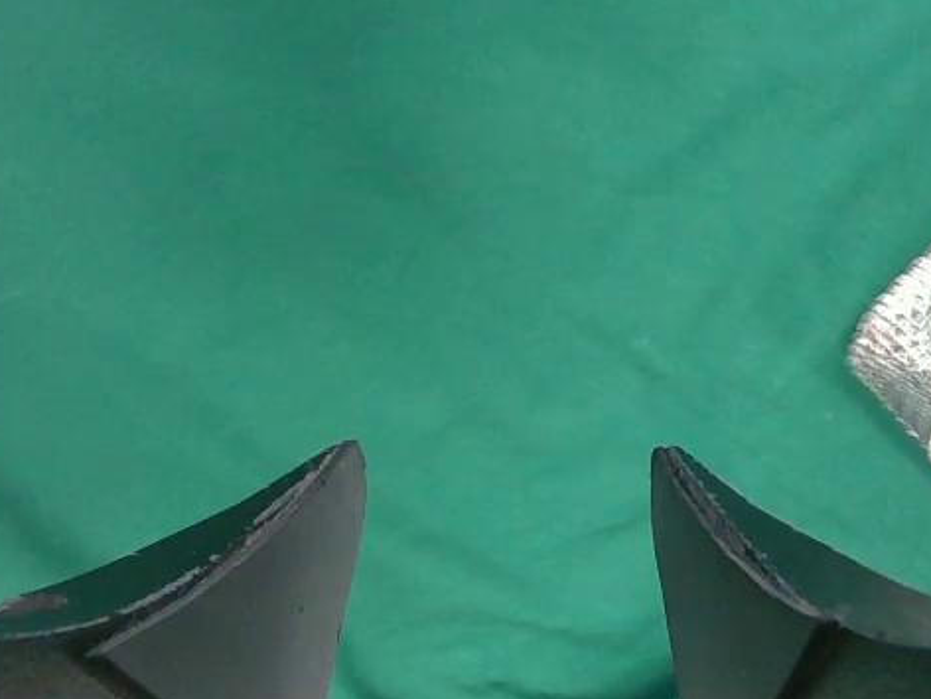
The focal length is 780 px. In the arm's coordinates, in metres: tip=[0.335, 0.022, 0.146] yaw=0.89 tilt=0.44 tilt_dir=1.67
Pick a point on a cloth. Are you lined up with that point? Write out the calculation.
Cloth: at (511, 188)
Going straight down, the gripper lands at: (401, 214)
Error right in the picture ≈ 0.037 m
Error up in the picture ≈ 0.005 m
Picture right, in the arm's axes = (cos(yaw), sin(yaw)) = (cos(0.89), sin(0.89)) = (0.629, 0.777)
Picture up, in the arm's axes = (-sin(yaw), cos(yaw)) = (-0.777, 0.629)
Move = error right * picture right + error up * picture up = 0.037 * (0.629, 0.777) + 0.005 * (-0.777, 0.629) = (0.019, 0.032) m
New position = tip + move = (0.335, 0.022) + (0.019, 0.032) = (0.354, 0.054) m
Distance to move = sqrt(0.019^2 + 0.032^2) = 0.037 m
Lined up (within 0.02 m)? 0.037 >= 0.02, so no
